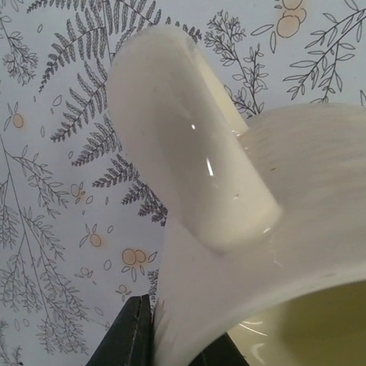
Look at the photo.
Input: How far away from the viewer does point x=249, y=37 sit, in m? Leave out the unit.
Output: 0.160
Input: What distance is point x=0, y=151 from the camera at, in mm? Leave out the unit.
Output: 222
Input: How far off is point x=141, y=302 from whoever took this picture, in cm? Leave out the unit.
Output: 8.5
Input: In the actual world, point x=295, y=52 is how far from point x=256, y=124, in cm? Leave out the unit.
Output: 3.5
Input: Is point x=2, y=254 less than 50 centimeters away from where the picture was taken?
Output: yes
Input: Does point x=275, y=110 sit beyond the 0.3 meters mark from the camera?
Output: no
